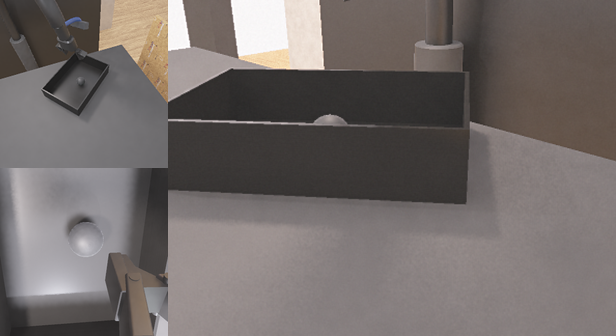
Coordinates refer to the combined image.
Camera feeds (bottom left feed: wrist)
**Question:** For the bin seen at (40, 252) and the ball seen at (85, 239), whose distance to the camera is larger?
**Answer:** The bin

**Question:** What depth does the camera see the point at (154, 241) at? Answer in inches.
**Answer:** Approximately 9.5 inches

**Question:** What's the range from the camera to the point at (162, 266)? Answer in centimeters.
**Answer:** Approximately 22.8 centimeters

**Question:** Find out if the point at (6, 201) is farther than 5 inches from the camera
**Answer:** Yes

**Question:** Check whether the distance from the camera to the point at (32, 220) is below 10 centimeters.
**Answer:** No

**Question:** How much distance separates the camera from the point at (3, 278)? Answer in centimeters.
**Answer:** Approximately 25.6 centimeters

